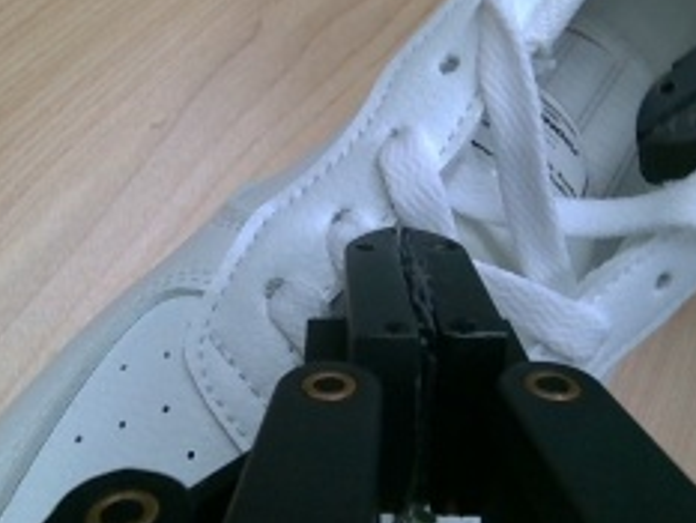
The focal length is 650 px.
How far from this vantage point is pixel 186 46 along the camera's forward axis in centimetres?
19.7

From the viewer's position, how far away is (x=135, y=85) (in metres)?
0.186

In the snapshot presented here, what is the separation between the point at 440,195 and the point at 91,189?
0.315ft

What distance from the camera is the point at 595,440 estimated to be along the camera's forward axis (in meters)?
0.062

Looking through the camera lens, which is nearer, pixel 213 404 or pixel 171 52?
pixel 213 404

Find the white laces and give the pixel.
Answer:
(506, 112)

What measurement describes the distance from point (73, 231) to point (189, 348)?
78mm

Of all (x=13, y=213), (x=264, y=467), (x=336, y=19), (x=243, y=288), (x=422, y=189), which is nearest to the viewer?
(x=264, y=467)

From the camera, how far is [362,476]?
58 mm

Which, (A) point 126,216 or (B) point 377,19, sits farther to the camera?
(B) point 377,19

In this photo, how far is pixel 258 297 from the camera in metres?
0.103

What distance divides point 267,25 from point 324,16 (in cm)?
2.1

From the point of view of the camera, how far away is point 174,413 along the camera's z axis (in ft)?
0.354

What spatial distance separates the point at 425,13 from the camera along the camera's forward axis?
0.238 meters

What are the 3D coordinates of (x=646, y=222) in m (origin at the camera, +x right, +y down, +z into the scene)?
(0.054, -0.007, 0.118)

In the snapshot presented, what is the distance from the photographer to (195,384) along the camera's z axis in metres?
0.105

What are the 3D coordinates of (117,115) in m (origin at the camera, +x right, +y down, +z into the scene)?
(-0.064, -0.041, 0.181)
